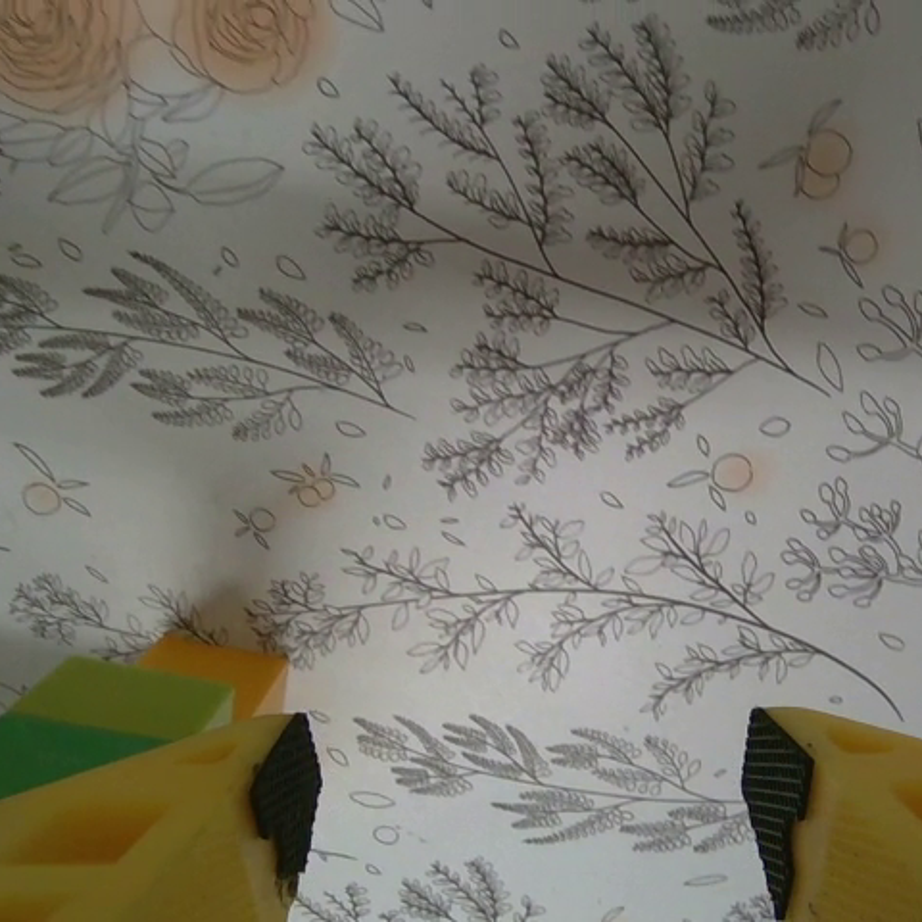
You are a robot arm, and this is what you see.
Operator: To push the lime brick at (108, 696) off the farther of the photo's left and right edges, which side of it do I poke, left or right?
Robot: left
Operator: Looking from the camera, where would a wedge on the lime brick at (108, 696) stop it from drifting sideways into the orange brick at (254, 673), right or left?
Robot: right
